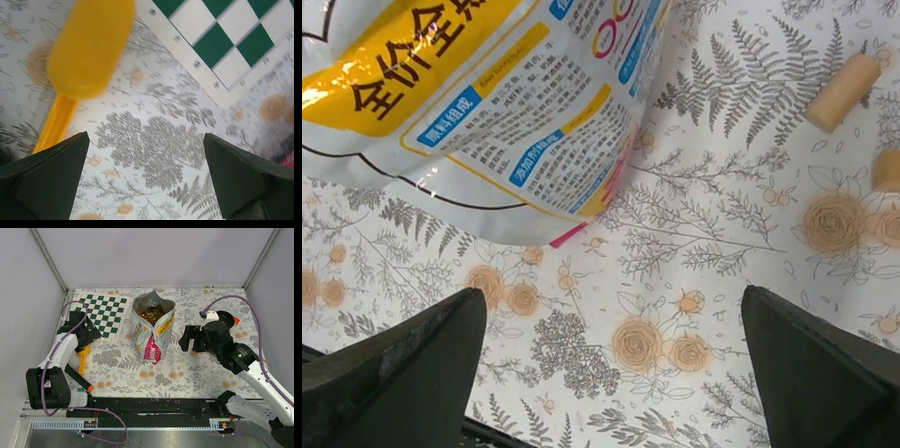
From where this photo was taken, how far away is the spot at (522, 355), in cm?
41.3 cm.

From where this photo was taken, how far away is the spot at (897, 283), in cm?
32.2 cm.

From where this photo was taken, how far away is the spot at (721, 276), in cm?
36.3 cm.

